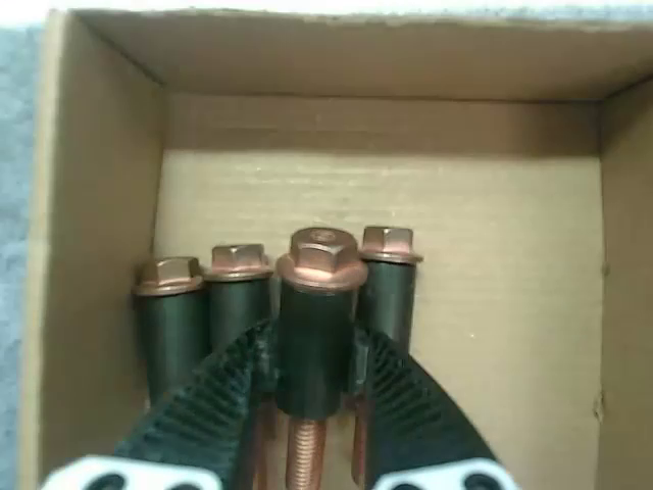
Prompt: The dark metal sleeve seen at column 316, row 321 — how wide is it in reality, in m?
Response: Around 0.017 m across.

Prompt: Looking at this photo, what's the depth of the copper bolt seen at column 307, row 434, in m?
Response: I'd say 0.116 m.

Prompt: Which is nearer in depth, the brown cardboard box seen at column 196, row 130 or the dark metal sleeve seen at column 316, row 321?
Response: Going with the dark metal sleeve.

